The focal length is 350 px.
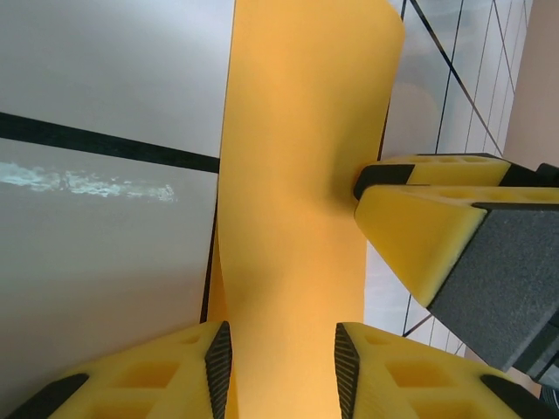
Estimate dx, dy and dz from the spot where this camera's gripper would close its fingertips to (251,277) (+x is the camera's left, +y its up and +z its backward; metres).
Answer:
(0.010, 0.014, -0.015)

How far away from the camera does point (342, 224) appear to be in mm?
151

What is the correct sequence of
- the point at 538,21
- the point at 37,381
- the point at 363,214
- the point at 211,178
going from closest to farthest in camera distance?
the point at 37,381, the point at 211,178, the point at 363,214, the point at 538,21

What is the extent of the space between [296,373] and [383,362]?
80mm

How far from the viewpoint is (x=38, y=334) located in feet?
0.21

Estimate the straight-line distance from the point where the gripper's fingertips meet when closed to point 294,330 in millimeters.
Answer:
40

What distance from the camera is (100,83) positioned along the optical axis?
2.55 inches

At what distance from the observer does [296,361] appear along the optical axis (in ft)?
0.45

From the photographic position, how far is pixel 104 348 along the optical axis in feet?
0.24

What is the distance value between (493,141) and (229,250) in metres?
0.48

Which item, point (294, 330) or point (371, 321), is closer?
point (294, 330)

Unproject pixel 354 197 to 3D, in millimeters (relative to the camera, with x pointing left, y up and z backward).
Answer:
(-34, 6, -156)

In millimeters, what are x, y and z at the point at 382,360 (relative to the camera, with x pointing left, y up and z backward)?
(-21, -30, -69)

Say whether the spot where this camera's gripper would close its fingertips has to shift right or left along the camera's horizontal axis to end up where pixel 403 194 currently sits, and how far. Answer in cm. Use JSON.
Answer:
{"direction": "right", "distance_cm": 4.0}

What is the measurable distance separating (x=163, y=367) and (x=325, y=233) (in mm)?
85

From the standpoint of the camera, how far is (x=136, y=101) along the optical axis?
0.233ft

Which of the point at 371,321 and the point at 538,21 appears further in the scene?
the point at 538,21

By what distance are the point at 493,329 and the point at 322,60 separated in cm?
10.3

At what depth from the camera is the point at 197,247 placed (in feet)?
0.30

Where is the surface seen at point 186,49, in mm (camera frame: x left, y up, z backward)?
(21, 37, -78)

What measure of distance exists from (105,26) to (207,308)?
0.07m

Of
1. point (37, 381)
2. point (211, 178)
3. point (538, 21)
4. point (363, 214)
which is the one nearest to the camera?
point (37, 381)

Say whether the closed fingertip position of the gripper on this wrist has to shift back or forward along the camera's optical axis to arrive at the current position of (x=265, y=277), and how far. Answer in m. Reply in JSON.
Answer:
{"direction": "forward", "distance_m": 0.020}

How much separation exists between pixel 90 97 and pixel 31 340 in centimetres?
4.6

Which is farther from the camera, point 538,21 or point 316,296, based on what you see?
point 538,21

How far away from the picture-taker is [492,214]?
95 mm

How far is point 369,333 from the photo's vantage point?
8.2cm
